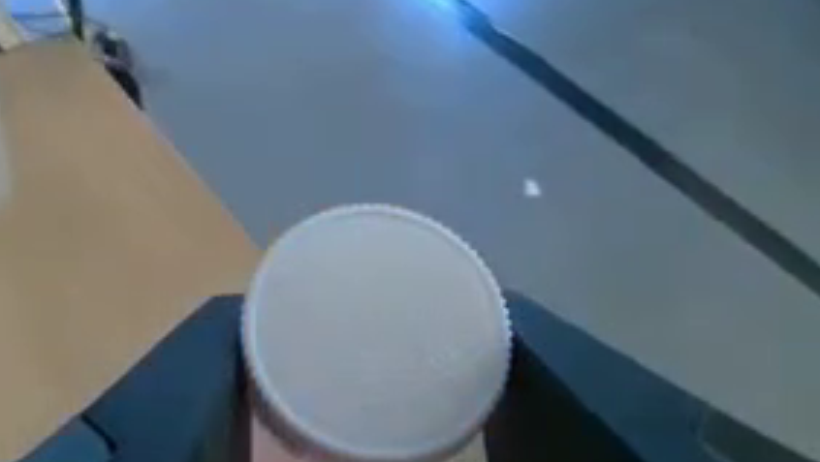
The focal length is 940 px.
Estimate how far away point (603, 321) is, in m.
1.474
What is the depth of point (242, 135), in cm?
171.2
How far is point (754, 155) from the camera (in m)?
1.774
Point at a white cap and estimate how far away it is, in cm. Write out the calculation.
Location: (373, 309)
Edges: (242, 339), (510, 339)
Size in the image = 510 - 242 = 268 px
True size ≈ 2.6 cm
Depth = focal length × true size / size in the image = 940 × 2.6 / 268 = 9.1 cm
